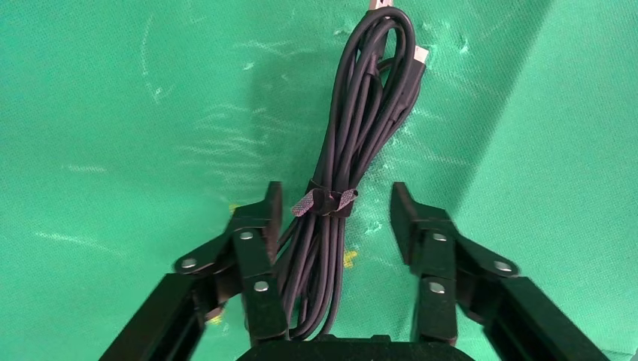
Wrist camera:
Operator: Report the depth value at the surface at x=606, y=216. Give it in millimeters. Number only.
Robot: 189
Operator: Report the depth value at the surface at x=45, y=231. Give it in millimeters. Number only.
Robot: 178
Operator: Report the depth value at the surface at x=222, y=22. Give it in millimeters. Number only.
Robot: 161
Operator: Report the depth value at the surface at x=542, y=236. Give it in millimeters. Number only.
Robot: 190
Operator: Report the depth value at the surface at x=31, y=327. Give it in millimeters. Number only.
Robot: 188
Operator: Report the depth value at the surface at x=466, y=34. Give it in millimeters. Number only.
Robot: 167
